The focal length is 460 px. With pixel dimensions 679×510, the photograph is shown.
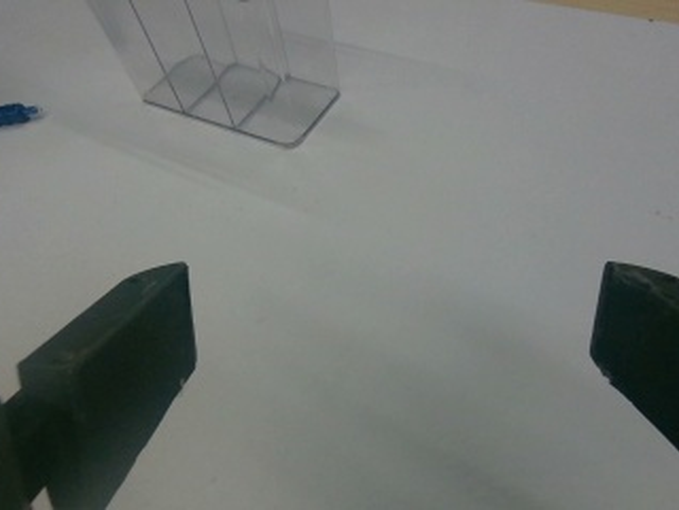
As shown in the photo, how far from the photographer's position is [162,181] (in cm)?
26.5

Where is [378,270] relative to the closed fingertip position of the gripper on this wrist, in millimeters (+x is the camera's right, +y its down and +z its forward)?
(7, 1, 102)

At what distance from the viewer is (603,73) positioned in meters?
0.277

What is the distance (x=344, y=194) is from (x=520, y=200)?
8.9 cm

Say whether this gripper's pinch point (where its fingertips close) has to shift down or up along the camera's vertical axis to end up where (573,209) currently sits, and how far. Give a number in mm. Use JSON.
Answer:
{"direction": "up", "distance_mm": 29}

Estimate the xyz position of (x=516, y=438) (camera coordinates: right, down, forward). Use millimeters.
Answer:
(65, 67, 166)

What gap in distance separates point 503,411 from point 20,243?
25.4 centimetres

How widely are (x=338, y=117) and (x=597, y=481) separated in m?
0.222

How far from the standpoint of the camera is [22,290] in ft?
0.757

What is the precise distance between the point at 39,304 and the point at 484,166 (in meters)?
0.235

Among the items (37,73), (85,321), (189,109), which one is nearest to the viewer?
(85,321)

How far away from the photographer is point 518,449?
0.164 metres

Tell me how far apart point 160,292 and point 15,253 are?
0.215m

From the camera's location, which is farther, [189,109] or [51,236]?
[189,109]

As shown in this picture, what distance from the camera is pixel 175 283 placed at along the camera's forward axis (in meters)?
0.086

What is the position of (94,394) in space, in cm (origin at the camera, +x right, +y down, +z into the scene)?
(-3.4, 2.0, 6.5)

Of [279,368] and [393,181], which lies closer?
[279,368]

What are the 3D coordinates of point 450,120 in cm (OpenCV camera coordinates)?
(6.5, -7.9, 26.9)

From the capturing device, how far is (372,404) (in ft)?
0.588

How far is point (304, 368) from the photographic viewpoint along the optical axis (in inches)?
7.52

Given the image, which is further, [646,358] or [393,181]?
[393,181]

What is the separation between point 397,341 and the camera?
19.3cm

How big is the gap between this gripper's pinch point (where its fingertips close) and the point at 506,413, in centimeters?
9.5

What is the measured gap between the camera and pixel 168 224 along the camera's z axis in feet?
0.805

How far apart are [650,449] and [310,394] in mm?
124

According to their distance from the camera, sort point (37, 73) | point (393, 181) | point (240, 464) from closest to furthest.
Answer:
point (240, 464) → point (393, 181) → point (37, 73)

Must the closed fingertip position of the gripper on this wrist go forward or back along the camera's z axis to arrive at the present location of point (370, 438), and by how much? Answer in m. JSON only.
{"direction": "forward", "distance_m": 0.060}
